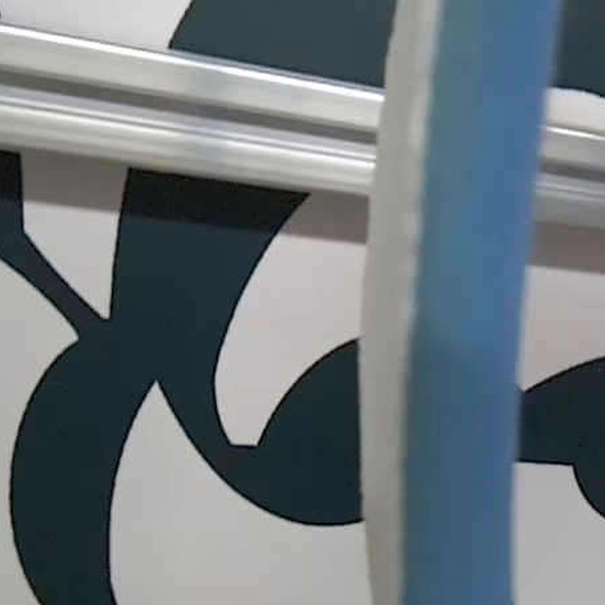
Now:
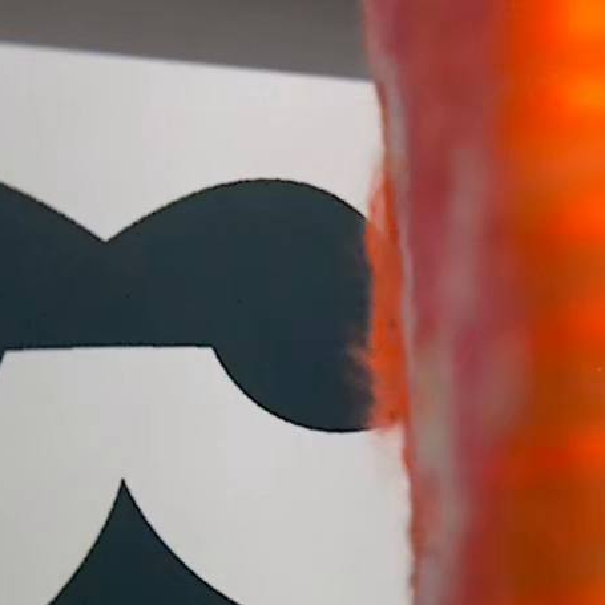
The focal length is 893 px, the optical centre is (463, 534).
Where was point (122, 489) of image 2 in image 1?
hidden
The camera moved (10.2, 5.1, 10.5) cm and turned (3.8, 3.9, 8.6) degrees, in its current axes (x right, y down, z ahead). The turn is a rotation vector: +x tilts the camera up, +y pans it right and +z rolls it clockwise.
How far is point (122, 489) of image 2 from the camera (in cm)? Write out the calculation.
Same point in image 1: hidden, so can't triangulate
Estimated depth ~ 29.4 cm
